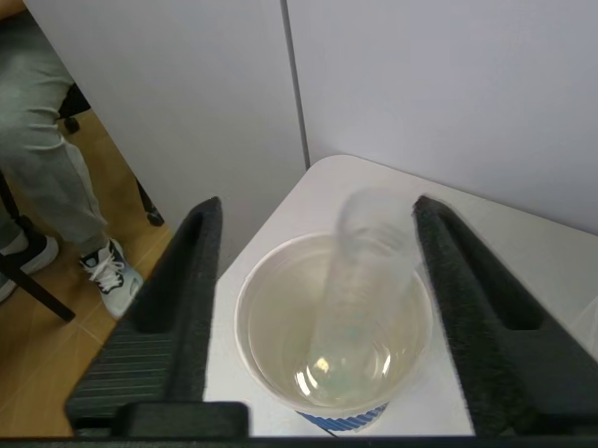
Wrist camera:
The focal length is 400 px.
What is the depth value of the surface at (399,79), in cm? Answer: 27.8
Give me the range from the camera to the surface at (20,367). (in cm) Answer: 110.4
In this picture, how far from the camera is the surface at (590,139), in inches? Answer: 9.3
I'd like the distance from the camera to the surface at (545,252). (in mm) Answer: 275
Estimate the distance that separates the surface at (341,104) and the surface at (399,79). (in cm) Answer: 6.0
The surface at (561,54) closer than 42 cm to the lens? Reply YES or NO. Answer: YES
